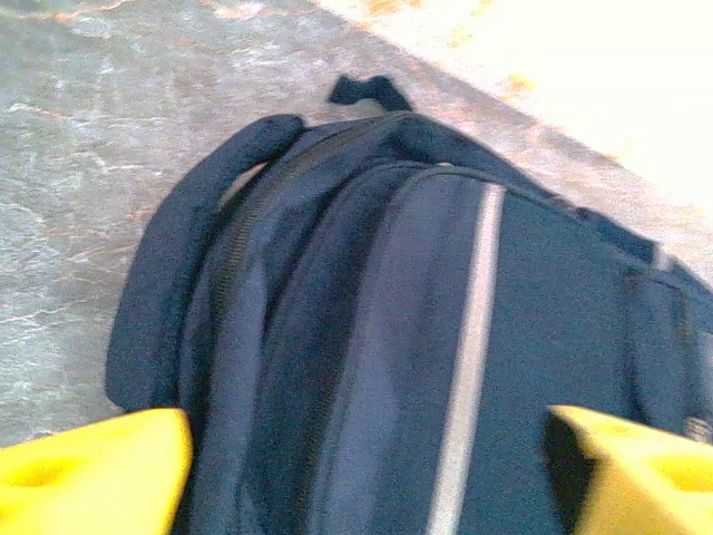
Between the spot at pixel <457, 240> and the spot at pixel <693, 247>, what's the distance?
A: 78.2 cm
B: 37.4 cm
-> B: 37.4 cm
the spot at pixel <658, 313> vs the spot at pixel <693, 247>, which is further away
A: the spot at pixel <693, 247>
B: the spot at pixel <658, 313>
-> A: the spot at pixel <693, 247>
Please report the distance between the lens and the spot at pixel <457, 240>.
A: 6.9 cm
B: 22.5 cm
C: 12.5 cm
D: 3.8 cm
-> B: 22.5 cm
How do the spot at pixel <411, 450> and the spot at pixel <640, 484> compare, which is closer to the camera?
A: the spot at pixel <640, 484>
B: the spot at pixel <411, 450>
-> A: the spot at pixel <640, 484>
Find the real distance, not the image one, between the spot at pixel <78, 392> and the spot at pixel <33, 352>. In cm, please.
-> 2.6 cm.
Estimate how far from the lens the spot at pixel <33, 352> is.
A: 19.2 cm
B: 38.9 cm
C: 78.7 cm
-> A: 19.2 cm
